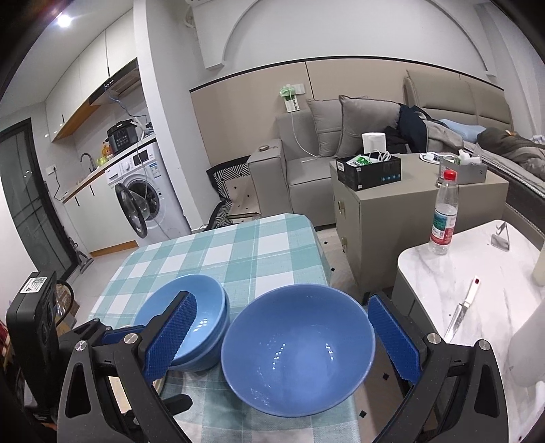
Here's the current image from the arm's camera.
For this image, determine the depth of the surface at (299, 206). (in feet) Answer: 4 ft
What is the distance between the camera and the surface at (192, 142) (feet)? Answer: 5 ft
In this image, which is closer: the surface at (416, 247) or the surface at (266, 116)? Answer: the surface at (416, 247)
Quick check: how far is the surface at (266, 116) from the surface at (189, 74) (feet)? Answer: 3 ft
What is the distance between the camera and the surface at (219, 153) (feet)? Answer: 6 ft
please estimate depth for the surface at (182, 81)
(in feet) Answer: 4 ft
camera to the surface at (189, 74) distance pls
(in feet) Answer: 4 ft
